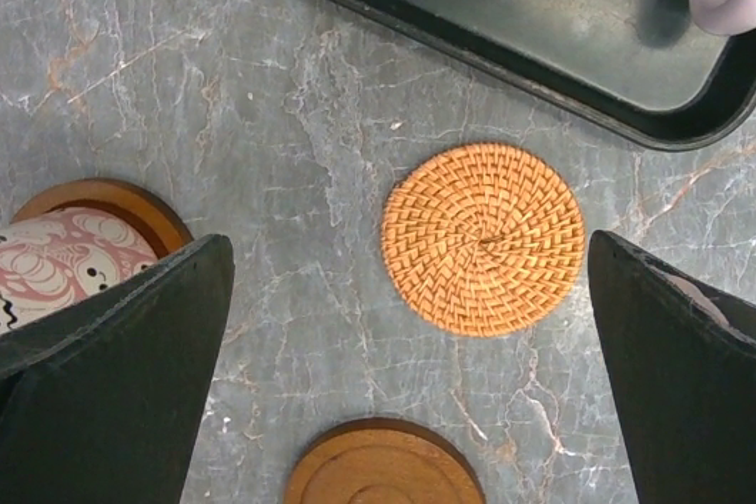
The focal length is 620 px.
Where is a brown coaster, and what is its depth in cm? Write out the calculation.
Position in the image: (377, 464)
Edges: (298, 463), (467, 463)
Size in pixels = 467 - 298 = 169 px
True size ~ 8.8 cm
Distance from the camera = focal length * true size / size in pixels = 620 * 8.8 / 169 = 32.3 cm
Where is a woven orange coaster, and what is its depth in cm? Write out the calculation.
Position in the image: (482, 233)
Edges: (395, 284), (572, 196)
Size in pixels = sqrt((572 - 395)**2 + (284 - 196)**2) = 198 px
True size ~ 9.8 cm
Distance from the camera = focal length * true size / size in pixels = 620 * 9.8 / 198 = 30.7 cm
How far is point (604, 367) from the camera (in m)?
0.314
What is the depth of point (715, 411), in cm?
8.5
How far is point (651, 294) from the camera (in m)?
0.107
